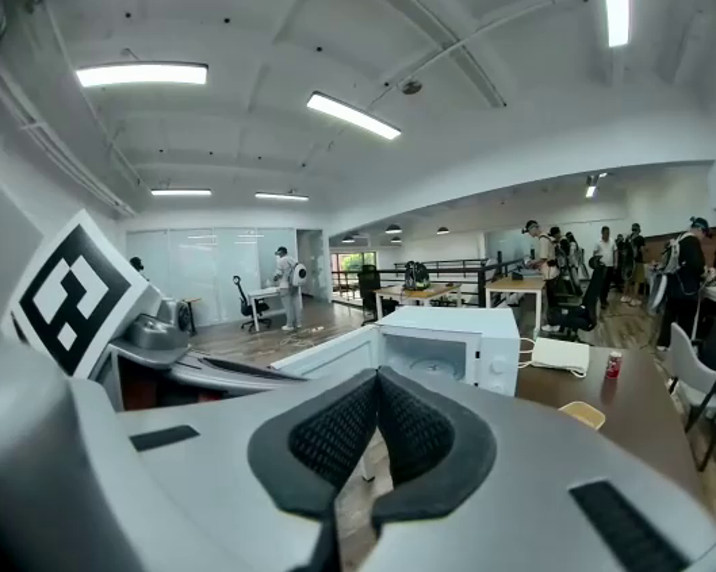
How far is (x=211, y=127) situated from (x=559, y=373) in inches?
186.99

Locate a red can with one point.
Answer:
(611, 361)

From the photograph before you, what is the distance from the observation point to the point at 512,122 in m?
1.822

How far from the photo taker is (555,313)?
174.3cm

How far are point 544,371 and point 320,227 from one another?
5653mm

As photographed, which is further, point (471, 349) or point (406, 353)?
point (406, 353)

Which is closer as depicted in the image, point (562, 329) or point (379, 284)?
point (562, 329)

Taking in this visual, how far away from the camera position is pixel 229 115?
2299 millimetres

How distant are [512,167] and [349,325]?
3.665 meters

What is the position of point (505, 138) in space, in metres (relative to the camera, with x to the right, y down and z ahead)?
(2.013, -2.031, 1.973)

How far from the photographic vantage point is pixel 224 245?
173.89 inches

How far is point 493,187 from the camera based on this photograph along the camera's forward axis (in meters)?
2.305

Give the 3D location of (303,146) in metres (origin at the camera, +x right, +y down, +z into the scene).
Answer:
(-1.120, -2.695, 3.454)

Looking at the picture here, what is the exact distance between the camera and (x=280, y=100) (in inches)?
86.27

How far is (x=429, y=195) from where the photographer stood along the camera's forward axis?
3162mm

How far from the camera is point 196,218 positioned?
13.311 ft

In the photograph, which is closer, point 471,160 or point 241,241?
point 471,160

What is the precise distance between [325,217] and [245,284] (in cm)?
279.1
